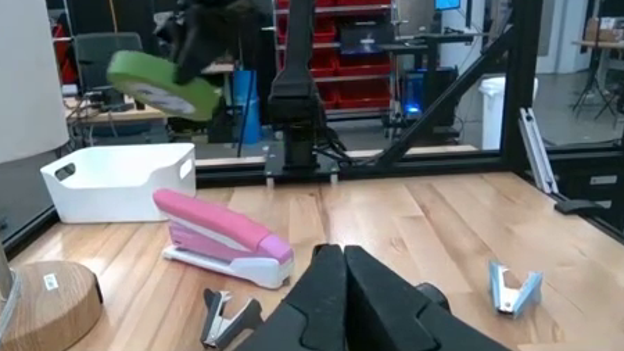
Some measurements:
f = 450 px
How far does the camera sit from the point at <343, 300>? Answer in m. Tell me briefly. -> It's roughly 0.076 m from the lens.
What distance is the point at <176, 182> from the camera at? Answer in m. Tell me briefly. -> It's 0.639 m away.
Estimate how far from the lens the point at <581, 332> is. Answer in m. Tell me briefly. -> The depth is 0.368 m.
